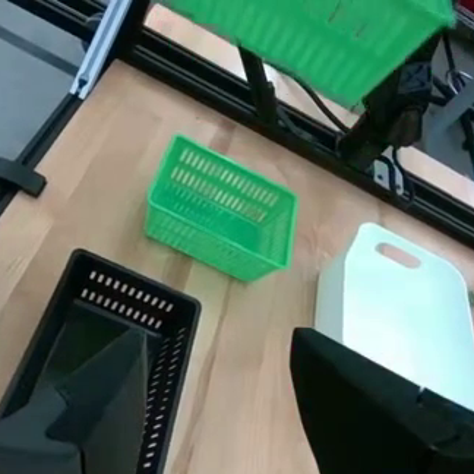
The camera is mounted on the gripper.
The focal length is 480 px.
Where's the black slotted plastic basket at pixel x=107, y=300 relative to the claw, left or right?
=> left
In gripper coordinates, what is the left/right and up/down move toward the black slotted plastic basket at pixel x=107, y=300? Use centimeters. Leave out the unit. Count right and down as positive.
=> [-6.6, 11.2]
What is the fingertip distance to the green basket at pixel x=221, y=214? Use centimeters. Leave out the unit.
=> 43.1
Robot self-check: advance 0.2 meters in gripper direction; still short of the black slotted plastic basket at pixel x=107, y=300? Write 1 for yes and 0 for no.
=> 1
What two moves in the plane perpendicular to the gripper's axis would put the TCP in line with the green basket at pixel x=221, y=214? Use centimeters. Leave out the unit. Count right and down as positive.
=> [4.3, 7.7]
